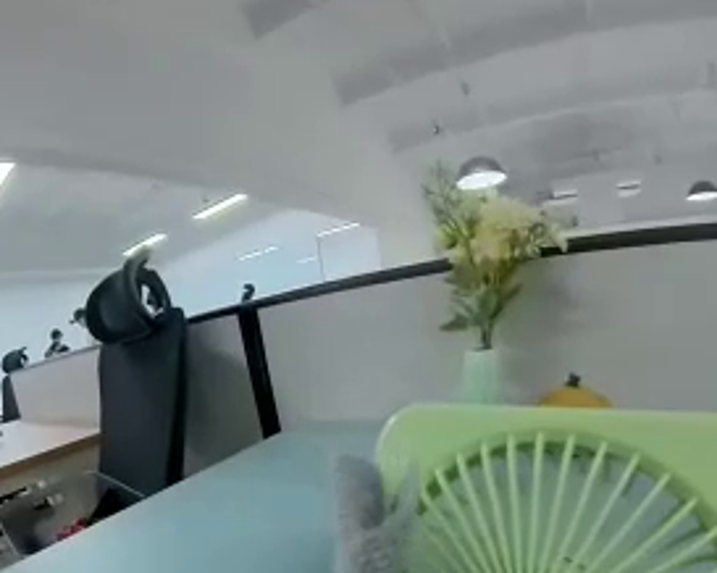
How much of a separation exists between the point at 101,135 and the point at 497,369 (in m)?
2.646

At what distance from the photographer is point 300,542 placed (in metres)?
0.286

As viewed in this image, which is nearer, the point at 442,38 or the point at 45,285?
the point at 442,38

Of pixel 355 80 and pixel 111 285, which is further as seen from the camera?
pixel 355 80

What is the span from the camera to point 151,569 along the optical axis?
0.266 meters

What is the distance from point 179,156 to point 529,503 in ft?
9.929

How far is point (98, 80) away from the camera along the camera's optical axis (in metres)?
2.151

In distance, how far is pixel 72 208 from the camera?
15.700 feet

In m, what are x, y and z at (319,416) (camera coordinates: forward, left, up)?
(0.699, 0.075, -0.238)

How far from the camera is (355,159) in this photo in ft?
15.237

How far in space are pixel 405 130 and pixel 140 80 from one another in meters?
3.481

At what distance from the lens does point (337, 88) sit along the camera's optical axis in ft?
14.301

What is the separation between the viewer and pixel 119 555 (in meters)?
0.292

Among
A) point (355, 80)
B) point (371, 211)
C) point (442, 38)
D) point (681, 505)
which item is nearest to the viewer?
point (681, 505)

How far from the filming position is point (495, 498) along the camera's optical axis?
107 millimetres

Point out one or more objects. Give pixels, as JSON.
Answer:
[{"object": "cloth", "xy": [376, 545]}]

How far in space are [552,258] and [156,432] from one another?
2.291 feet

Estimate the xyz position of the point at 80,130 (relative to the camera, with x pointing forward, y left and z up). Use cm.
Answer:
(205.6, 159.1, 96.8)
